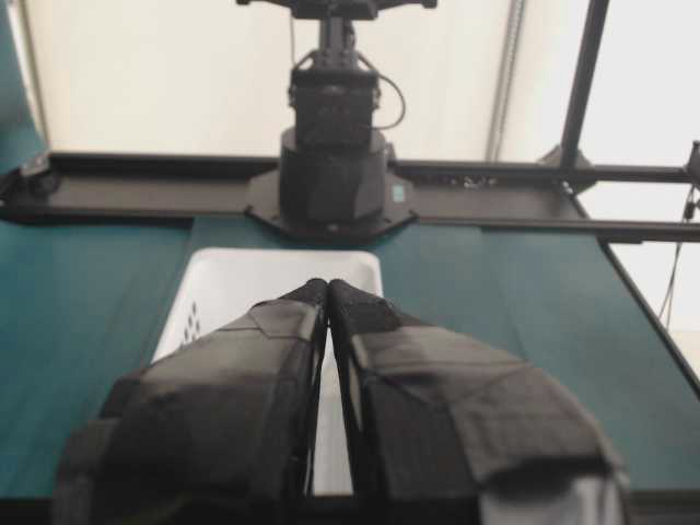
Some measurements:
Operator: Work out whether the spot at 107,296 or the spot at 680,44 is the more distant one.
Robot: spot at 680,44
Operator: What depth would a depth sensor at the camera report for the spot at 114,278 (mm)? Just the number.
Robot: 619
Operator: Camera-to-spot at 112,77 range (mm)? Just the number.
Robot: 1131
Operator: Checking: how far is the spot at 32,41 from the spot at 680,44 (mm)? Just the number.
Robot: 1048
